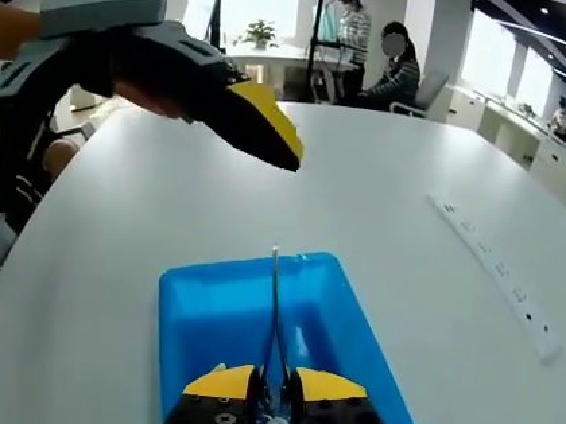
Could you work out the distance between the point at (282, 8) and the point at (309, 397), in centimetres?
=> About 414.4 centimetres
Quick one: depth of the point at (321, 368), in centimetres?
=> About 17.5 centimetres
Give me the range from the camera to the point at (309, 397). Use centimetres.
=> About 7.8 centimetres
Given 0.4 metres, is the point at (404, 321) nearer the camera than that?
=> Yes
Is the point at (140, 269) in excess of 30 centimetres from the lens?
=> No
